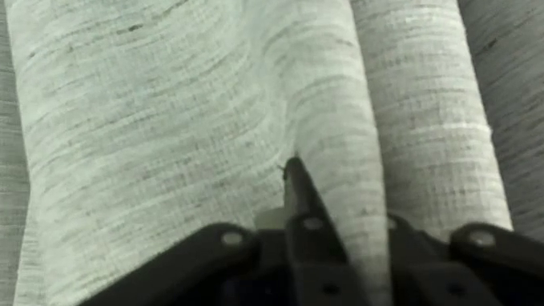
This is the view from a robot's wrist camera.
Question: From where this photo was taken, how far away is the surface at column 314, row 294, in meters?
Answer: about 0.099 m

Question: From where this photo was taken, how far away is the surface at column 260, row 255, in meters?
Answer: about 0.126 m

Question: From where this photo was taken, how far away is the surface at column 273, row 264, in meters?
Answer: about 0.125 m

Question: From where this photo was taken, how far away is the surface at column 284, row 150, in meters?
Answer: about 0.159 m

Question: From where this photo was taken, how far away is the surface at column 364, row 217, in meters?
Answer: about 0.133 m

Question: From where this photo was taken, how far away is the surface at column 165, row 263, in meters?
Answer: about 0.112 m

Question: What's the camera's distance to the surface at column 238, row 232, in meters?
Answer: about 0.123 m

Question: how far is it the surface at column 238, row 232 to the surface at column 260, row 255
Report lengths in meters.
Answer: about 0.007 m

